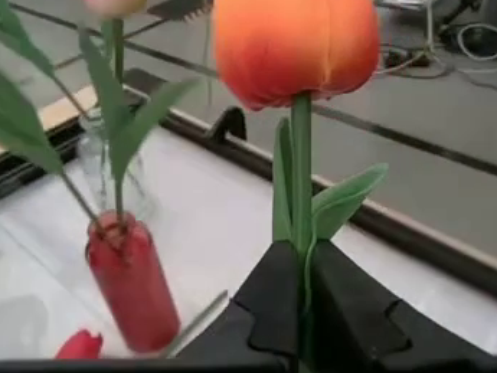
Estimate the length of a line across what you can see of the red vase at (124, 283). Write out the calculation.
Actual size ≈ 4.8 cm
Opposite edges: (101, 292), (161, 271)
Size in the image = sqrt((161 - 101)^2 + (292 - 271)^2) = 64 px
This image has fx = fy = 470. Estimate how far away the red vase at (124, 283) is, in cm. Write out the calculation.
Distance from the camera = focal length * actual size / size in the image = 470 * 4.8 / 64 = 35.2 cm
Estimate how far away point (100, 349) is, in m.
0.40
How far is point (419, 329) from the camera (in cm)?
6.5
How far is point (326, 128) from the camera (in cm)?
219.1
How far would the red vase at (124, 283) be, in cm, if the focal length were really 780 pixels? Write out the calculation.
Distance from the camera = focal length * actual size / size in the image = 780 * 4.8 / 64 = 58.5 cm
